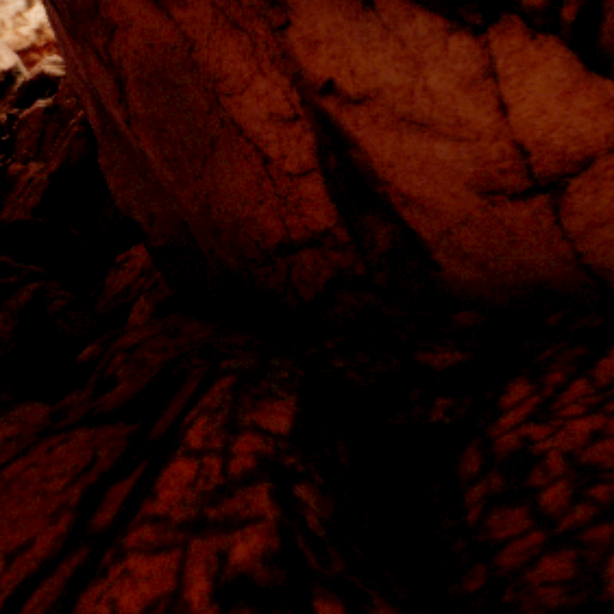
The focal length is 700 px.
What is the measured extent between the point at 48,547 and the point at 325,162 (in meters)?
4.69

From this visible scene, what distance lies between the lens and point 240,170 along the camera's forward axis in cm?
873

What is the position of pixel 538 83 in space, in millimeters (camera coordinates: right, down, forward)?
(1906, -1882, 5811)

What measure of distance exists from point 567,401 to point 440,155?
2.63 metres

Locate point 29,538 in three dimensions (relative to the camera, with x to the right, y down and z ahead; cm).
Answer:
(-226, 182, 581)

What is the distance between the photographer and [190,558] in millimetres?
4419

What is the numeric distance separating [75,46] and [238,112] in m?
3.52

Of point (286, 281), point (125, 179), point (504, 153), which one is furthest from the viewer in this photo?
point (125, 179)

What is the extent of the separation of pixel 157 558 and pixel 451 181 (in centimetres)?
437

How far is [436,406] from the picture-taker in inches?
233

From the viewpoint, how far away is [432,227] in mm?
7563

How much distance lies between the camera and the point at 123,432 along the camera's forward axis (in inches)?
258

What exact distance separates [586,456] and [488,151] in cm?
290

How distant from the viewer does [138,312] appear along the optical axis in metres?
14.2

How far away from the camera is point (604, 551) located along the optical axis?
3.96 meters

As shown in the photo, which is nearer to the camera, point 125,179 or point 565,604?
point 565,604

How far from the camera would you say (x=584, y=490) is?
4441mm

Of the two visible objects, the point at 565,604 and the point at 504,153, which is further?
the point at 504,153

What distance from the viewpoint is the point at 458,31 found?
19.4 ft

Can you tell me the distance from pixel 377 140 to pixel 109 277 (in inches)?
615

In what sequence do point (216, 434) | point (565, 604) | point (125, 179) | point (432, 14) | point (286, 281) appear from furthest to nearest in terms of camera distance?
point (125, 179), point (286, 281), point (432, 14), point (216, 434), point (565, 604)

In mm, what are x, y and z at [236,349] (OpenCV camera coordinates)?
(-841, 431, 8109)

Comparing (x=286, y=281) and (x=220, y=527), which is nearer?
(x=220, y=527)
